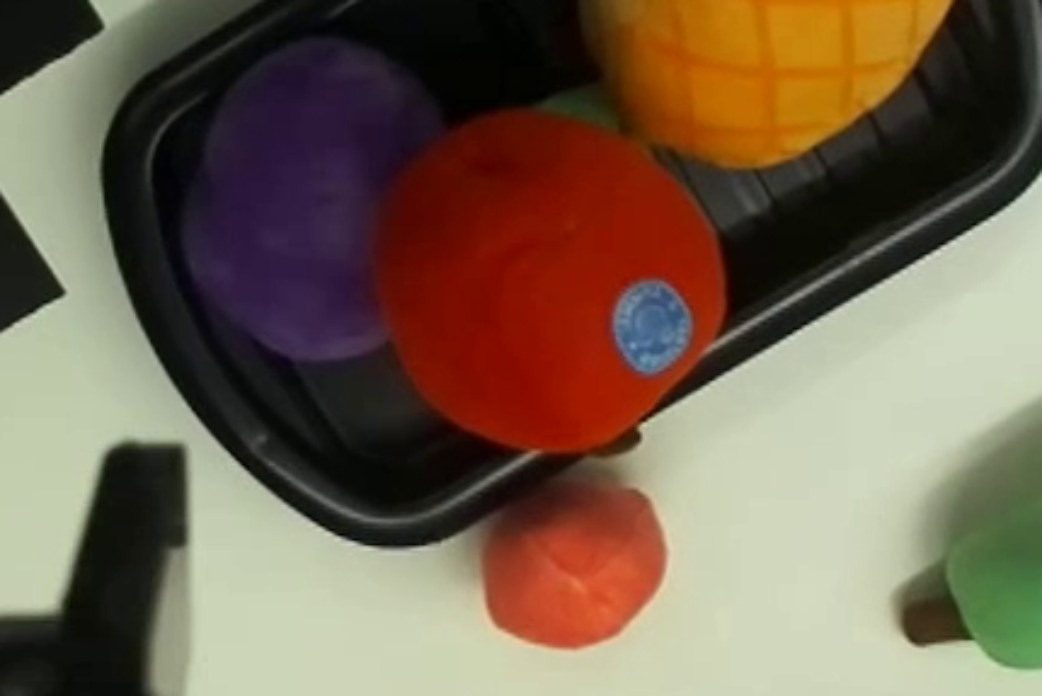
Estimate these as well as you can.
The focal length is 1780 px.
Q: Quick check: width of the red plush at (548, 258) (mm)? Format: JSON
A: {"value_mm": 76}
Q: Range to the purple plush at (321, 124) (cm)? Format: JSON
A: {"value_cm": 44.4}
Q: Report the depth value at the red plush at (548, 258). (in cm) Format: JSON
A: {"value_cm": 39.3}
